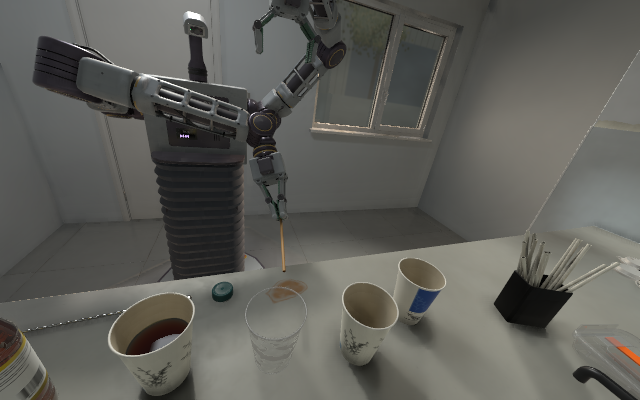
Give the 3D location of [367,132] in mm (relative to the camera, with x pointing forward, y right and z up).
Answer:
(2645, 555, 788)

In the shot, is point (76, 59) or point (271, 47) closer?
point (76, 59)

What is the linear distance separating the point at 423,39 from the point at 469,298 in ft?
16.18

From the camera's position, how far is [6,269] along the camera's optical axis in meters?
1.46

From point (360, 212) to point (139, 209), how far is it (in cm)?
236.3

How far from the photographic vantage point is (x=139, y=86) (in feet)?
1.56

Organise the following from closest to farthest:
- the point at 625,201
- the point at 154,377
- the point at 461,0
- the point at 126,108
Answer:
the point at 154,377 < the point at 126,108 < the point at 625,201 < the point at 461,0

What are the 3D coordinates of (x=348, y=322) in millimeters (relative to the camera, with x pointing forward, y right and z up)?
(338, 43, -183)

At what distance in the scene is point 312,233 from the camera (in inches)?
92.50

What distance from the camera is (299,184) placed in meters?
2.55

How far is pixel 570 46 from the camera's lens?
70.97 inches

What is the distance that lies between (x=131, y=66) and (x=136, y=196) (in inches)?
42.05

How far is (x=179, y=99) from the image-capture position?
517 millimetres

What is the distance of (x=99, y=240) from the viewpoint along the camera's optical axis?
183.9cm

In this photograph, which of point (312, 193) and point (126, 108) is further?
point (312, 193)

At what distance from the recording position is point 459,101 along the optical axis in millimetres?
2692

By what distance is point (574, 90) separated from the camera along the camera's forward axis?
1788 mm

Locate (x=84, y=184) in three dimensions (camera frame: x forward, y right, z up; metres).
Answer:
(1.893, -1.968, 0.130)

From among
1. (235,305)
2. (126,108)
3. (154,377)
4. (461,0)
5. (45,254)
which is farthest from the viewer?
(461,0)

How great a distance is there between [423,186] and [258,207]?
2.28 meters

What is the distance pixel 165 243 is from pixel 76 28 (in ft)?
5.20

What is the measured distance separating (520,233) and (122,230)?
11.948 feet

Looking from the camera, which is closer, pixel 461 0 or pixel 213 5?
pixel 213 5
